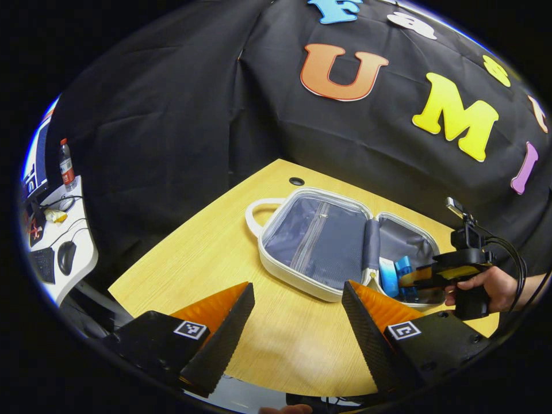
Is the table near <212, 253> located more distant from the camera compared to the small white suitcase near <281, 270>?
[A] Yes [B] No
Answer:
A
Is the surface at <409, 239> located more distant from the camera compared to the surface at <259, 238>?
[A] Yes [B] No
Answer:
A
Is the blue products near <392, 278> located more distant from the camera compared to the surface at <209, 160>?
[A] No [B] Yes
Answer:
A
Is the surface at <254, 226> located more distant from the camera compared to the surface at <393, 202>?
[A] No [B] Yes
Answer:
A
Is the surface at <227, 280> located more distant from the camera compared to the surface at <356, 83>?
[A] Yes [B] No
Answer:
B
